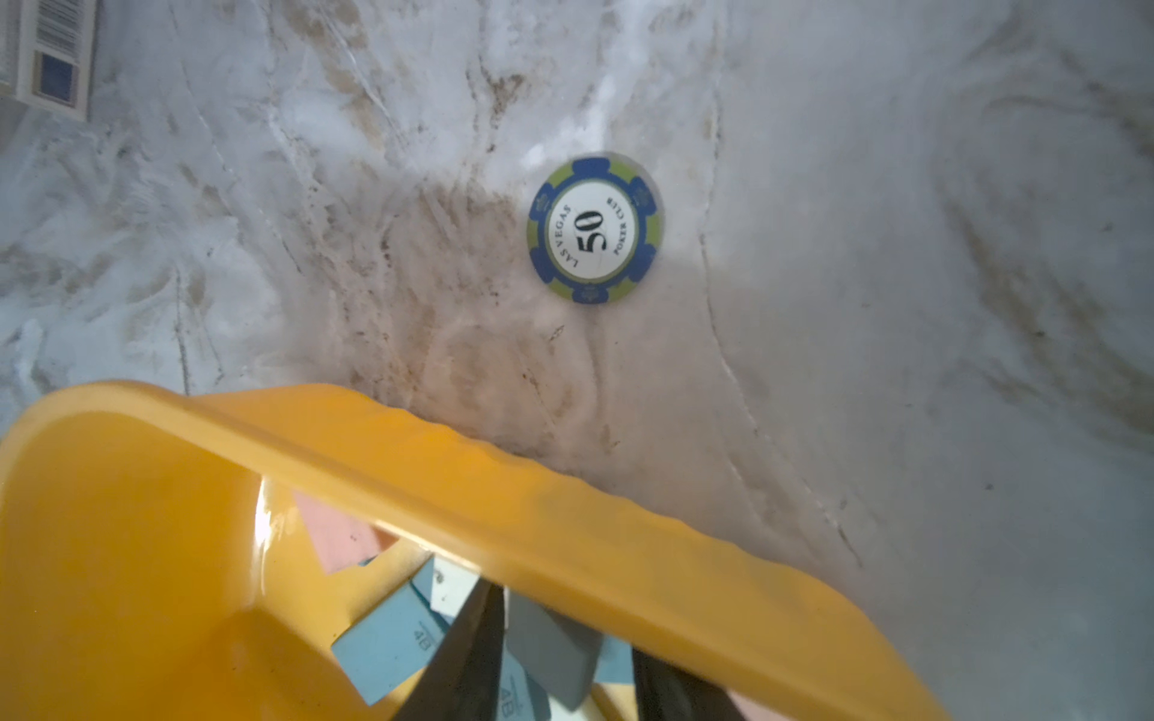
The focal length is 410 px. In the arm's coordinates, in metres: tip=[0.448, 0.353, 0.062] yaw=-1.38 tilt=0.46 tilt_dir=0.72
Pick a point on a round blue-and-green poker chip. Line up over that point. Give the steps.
Round blue-and-green poker chip: at (595, 214)
Going straight down, the gripper lands at: (599, 516)
Gap right in the picture ≈ -0.001 m
Gap up in the picture ≈ 0.089 m
Picture right, in the arm's axes = (cos(yaw), sin(yaw)) = (cos(-1.38), sin(-1.38)) = (0.190, -0.982)
Picture up, in the arm's axes = (-sin(yaw), cos(yaw)) = (0.982, 0.190)
Move = gap right * picture right + gap up * picture up = -0.001 * (0.190, -0.982) + 0.089 * (0.982, 0.190) = (0.087, 0.018) m
New position = tip + move = (0.448, 0.353) + (0.087, 0.018) = (0.535, 0.371) m
Distance to move = sqrt(0.087^2 + 0.018^2) = 0.089 m
Lined up before moving (within 0.02 m)? 0.089 >= 0.02, so no
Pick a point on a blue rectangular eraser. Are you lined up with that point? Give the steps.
Blue rectangular eraser: at (386, 647)
Going straight down, the gripper lands at: (599, 516)
Gap right in the picture ≈ -0.072 m
Gap up in the picture ≈ -0.045 m
Picture right, in the arm's axes = (cos(yaw), sin(yaw)) = (cos(-1.38), sin(-1.38)) = (0.190, -0.982)
Picture up, in the arm's axes = (-sin(yaw), cos(yaw)) = (0.982, 0.190)
Move = gap right * picture right + gap up * picture up = -0.072 * (0.190, -0.982) + (-0.045) * (0.982, 0.190) = (-0.058, 0.062) m
New position = tip + move = (0.448, 0.353) + (-0.058, 0.062) = (0.390, 0.415) m
Distance to move = sqrt((-0.058)^2 + 0.062^2) = 0.085 m
Lined up (within 0.02 m)? 0.085 >= 0.02, so no
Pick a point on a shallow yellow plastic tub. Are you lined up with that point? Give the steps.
Shallow yellow plastic tub: at (174, 609)
Going straight down, the gripper lands at: (599, 516)
Gap right in the picture ≈ -0.143 m
Gap up in the picture ≈ -0.033 m
Picture right, in the arm's axes = (cos(yaw), sin(yaw)) = (cos(-1.38), sin(-1.38)) = (0.190, -0.982)
Picture up, in the arm's axes = (-sin(yaw), cos(yaw)) = (0.982, 0.190)
Move = gap right * picture right + gap up * picture up = -0.143 * (0.190, -0.982) + (-0.033) * (0.982, 0.190) = (-0.060, 0.134) m
New position = tip + move = (0.448, 0.353) + (-0.060, 0.134) = (0.388, 0.487) m
Distance to move = sqrt((-0.060)^2 + 0.134^2) = 0.147 m
Lined up (within 0.02 m)? 0.147 >= 0.02, so no
